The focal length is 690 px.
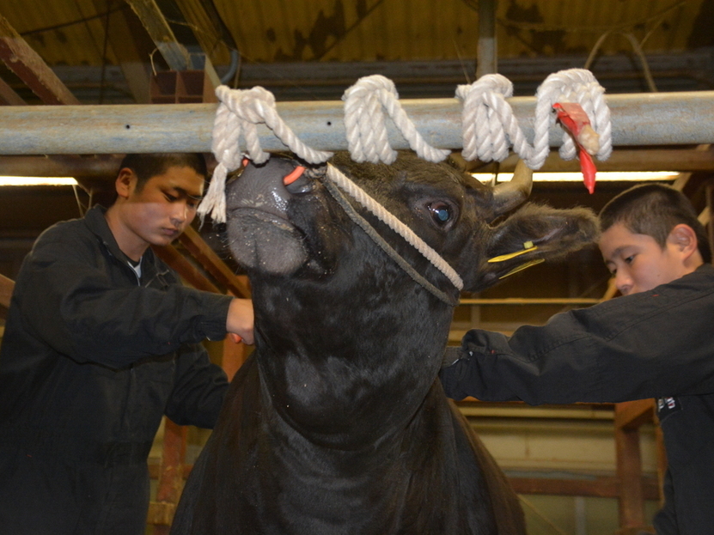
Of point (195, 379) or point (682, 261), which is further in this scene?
point (195, 379)

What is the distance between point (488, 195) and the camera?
6.85ft

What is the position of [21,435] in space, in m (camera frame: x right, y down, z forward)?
(-1.23, 0.62, 2.53)

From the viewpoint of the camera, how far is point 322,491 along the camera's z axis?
1811mm

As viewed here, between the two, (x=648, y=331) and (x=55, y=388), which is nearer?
(x=648, y=331)

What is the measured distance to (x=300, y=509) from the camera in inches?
71.3

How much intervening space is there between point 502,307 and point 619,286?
20.4ft

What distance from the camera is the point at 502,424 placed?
8417mm

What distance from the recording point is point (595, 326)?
79.7 inches

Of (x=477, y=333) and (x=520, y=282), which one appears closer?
(x=477, y=333)

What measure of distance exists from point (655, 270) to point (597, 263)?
6.01 metres

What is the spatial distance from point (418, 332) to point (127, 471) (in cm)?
155

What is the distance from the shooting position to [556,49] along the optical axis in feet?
17.2

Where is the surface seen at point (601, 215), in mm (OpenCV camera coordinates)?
(982, -211, 2802)

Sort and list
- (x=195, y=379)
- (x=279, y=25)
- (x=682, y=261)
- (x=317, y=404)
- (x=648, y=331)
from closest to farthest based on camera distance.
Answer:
(x=317, y=404)
(x=648, y=331)
(x=682, y=261)
(x=195, y=379)
(x=279, y=25)

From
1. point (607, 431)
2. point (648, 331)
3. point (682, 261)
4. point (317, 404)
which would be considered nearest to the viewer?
point (317, 404)

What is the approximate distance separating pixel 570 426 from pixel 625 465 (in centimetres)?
372

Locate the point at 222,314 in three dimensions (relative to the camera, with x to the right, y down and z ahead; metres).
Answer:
(-0.40, 0.14, 2.04)

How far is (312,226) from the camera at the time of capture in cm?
142

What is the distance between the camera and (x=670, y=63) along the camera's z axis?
5236 mm

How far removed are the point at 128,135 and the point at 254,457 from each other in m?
1.03

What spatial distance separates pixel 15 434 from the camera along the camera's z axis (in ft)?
8.31

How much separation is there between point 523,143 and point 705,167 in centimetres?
223
